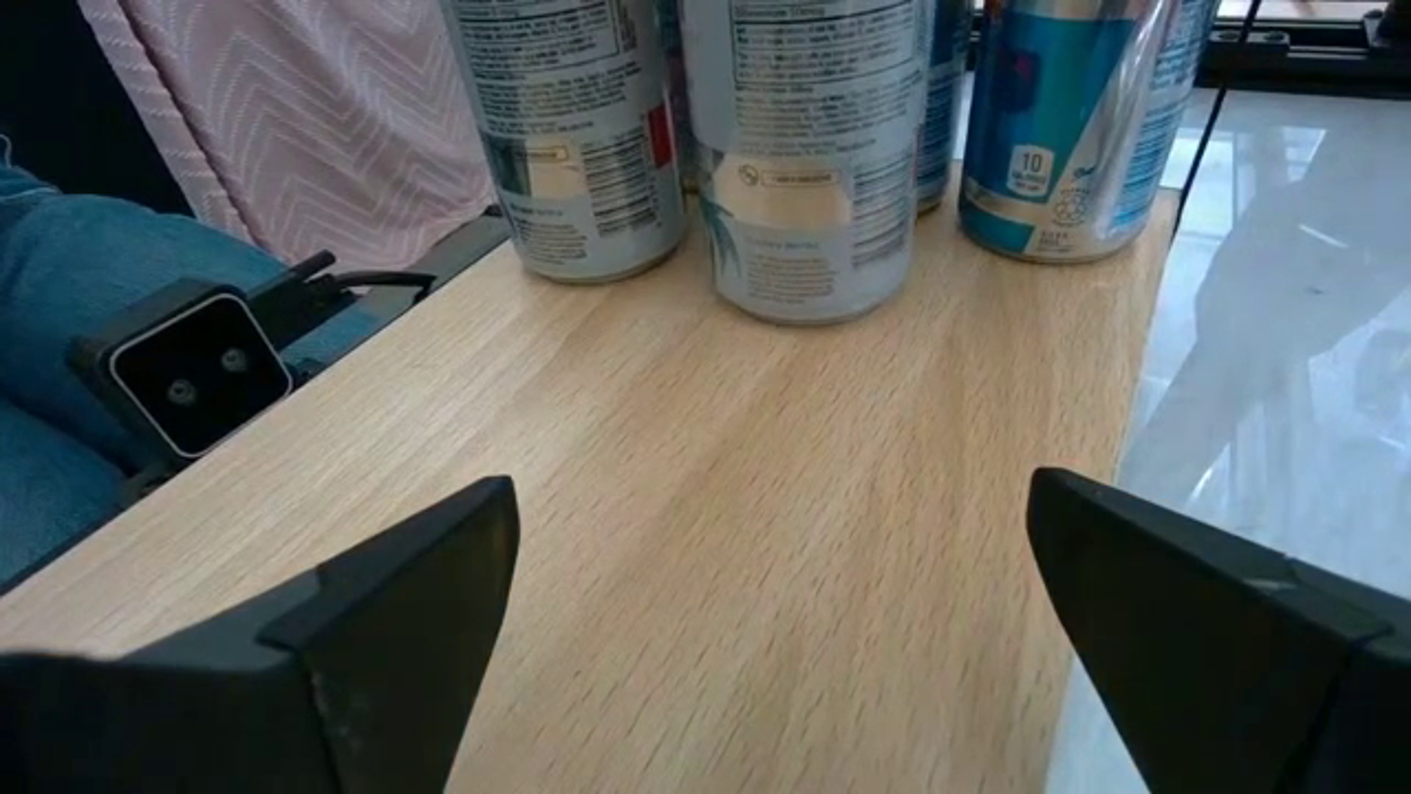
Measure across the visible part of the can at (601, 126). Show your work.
Actual span ≈ 4.9 cm
Edge pixels: (487, 147), (669, 115)
Apparent span = √((669 - 487)² + (147 - 115)²) = 185 px
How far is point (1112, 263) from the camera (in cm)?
19.4
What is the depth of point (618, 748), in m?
0.112
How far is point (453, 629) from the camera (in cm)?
8.5
